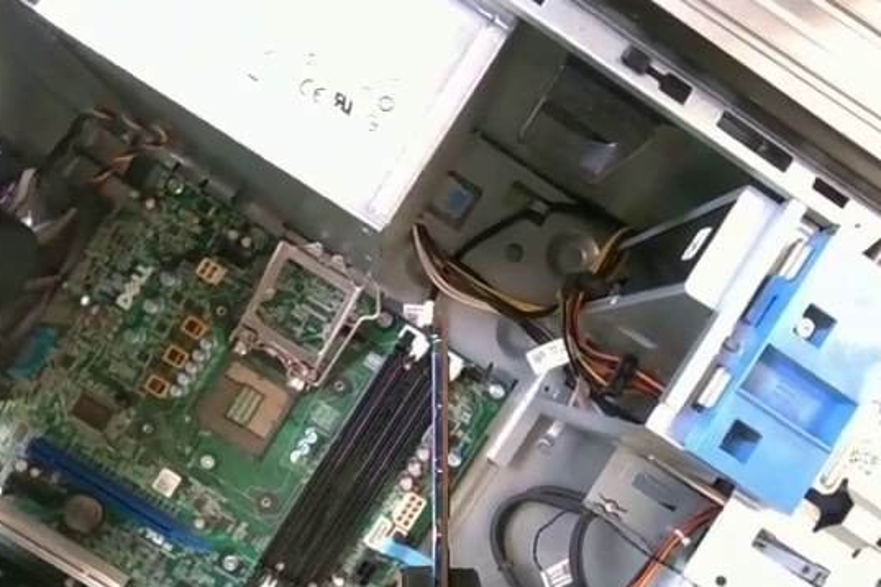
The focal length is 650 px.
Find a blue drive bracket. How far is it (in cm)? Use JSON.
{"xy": [798, 368], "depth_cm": 20.4}
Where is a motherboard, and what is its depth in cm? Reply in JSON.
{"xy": [189, 482], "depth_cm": 35.1}
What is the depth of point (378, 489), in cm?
34.8
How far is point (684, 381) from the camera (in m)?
0.205
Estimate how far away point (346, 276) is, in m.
0.323
